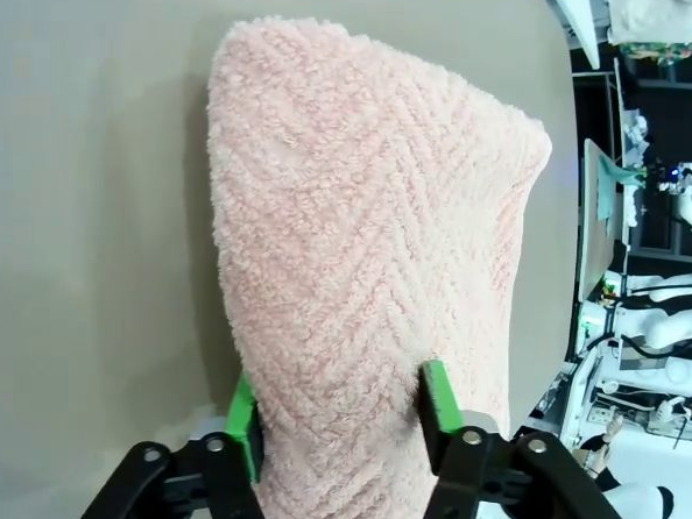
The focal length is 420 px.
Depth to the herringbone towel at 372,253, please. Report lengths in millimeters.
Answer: 122 mm
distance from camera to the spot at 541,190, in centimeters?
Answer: 45 cm
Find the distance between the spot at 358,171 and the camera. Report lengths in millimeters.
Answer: 118 mm
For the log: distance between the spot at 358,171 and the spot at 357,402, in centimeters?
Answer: 7 cm
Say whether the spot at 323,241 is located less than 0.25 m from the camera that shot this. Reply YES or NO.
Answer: YES
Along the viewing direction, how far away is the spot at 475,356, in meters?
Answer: 0.19 m
